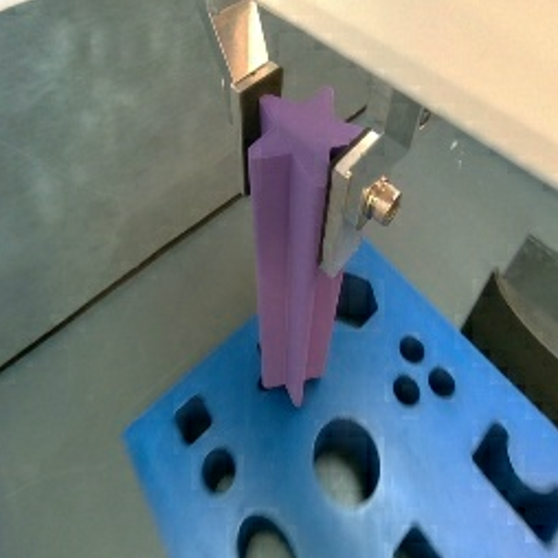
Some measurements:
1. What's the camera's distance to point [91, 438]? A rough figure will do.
~0.28 m
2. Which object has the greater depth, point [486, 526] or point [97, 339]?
point [97, 339]
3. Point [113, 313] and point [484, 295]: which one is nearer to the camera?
point [484, 295]
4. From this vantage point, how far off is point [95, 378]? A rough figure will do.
~0.31 m
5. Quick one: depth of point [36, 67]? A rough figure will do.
~0.31 m
